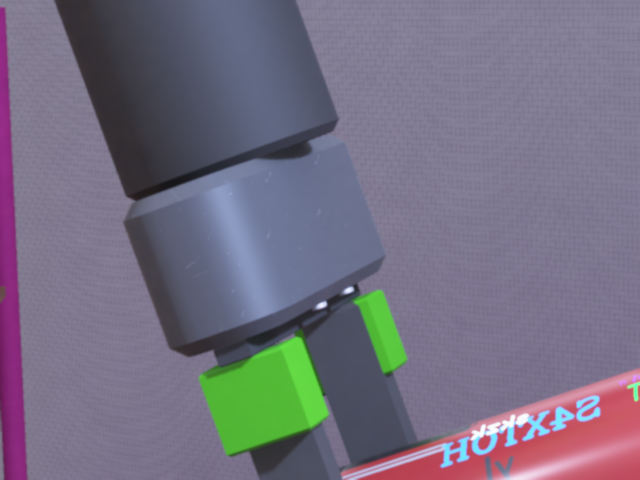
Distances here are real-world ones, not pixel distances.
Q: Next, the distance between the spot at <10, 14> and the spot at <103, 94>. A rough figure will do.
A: About 4.6 metres, straight-line.
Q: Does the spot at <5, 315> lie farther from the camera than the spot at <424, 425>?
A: no
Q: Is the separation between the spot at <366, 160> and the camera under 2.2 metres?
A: no
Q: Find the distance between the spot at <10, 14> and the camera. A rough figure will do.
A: It's roughly 5.5 metres from the lens.
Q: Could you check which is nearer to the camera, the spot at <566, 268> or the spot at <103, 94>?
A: Closer: the spot at <103, 94>
